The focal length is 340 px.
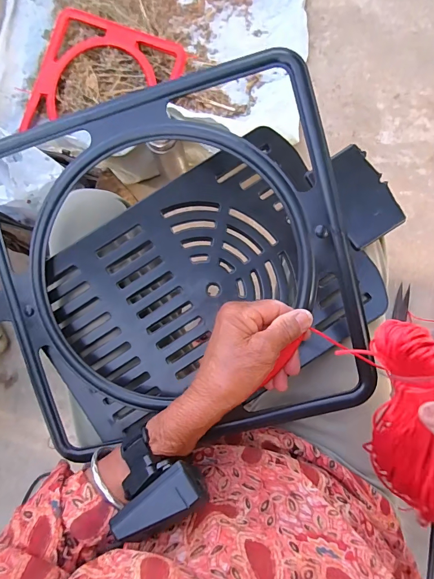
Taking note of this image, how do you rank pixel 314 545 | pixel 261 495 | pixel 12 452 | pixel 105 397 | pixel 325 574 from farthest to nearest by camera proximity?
pixel 12 452 → pixel 105 397 → pixel 261 495 → pixel 314 545 → pixel 325 574

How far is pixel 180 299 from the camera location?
0.366 meters

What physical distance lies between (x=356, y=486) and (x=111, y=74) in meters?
0.988

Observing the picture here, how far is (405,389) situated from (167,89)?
316 millimetres

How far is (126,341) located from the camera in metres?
0.357

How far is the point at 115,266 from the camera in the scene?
0.361m

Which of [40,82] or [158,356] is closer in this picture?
[158,356]

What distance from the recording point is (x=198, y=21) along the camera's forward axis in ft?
3.003

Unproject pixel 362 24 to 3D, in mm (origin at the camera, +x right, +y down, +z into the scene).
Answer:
(363, -659, 911)

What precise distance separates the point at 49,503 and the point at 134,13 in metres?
1.087

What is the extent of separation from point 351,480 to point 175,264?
0.919 feet

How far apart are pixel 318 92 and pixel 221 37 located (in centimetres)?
28.6

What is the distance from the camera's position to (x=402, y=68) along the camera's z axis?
891 millimetres

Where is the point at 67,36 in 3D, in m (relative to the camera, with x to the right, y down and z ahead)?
(-0.367, -0.613, 0.882)

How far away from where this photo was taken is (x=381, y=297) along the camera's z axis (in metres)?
0.351

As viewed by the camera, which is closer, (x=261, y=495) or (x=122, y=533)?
(x=122, y=533)

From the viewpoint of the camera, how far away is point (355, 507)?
295 mm

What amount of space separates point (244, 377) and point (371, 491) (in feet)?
0.658

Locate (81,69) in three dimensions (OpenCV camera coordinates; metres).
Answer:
(-0.330, -0.530, 0.870)

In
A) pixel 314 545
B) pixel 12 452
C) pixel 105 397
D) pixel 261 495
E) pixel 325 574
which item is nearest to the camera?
pixel 325 574

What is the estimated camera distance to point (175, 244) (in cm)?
36.4

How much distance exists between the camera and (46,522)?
0.256 m

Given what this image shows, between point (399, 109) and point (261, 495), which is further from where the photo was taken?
point (399, 109)
